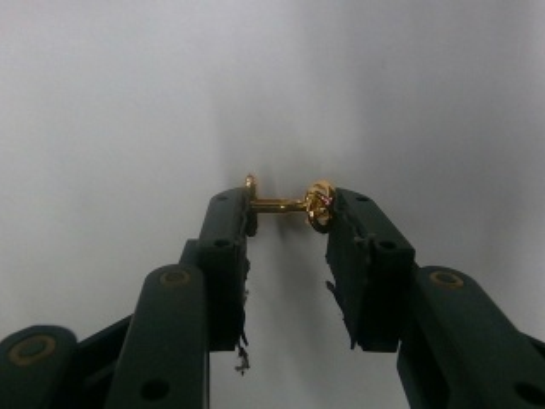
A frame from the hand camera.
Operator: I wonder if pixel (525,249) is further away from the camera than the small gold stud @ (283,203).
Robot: yes
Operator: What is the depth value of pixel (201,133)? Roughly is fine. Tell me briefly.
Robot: I'd say 108 millimetres.
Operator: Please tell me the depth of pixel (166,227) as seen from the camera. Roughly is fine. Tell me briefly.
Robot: 118 millimetres, roughly.
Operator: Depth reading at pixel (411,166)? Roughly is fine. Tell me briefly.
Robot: Estimated at 117 millimetres.
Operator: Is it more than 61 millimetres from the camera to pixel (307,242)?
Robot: yes
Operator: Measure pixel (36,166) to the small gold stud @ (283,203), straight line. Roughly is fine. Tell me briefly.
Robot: That's roughly 76 millimetres.
